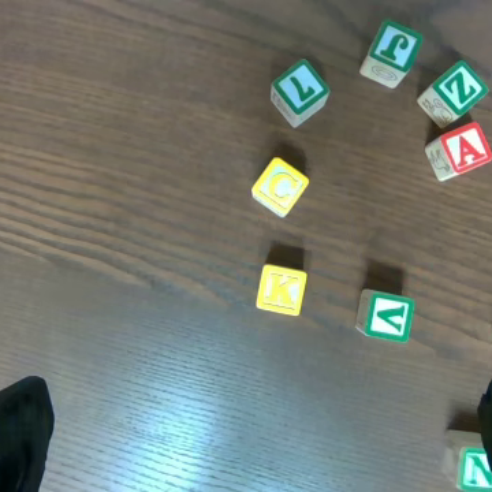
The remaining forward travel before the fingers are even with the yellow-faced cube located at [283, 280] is 7.5 inches.
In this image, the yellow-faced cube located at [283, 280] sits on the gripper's right.
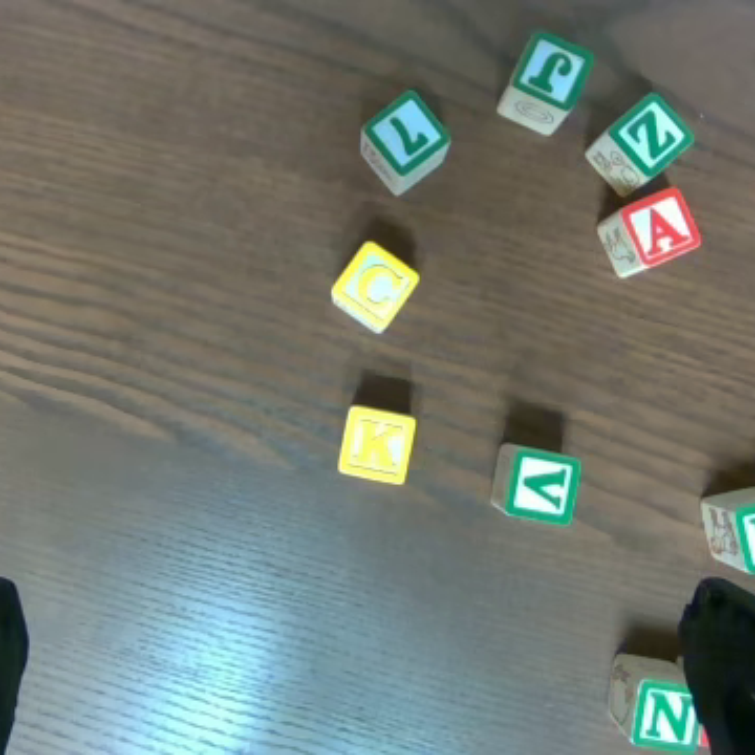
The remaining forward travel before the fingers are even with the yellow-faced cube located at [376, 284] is 8.7 inches.
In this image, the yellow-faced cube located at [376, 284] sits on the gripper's right.
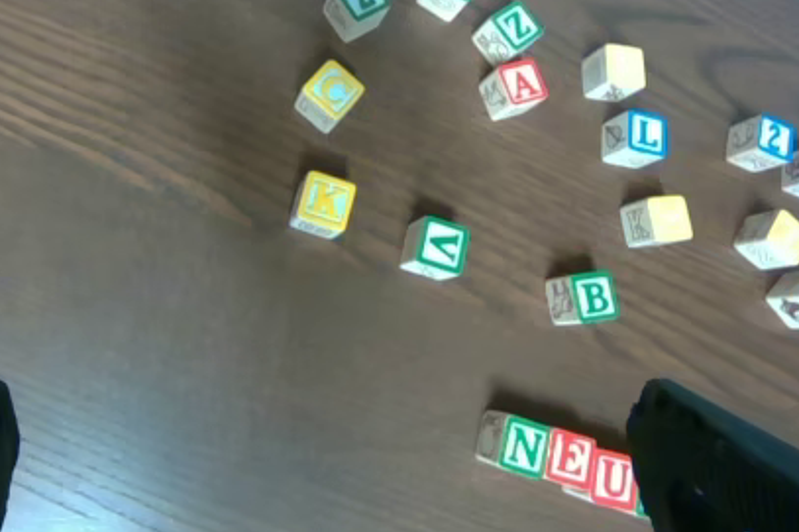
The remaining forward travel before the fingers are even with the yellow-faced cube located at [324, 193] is 10.6 inches.
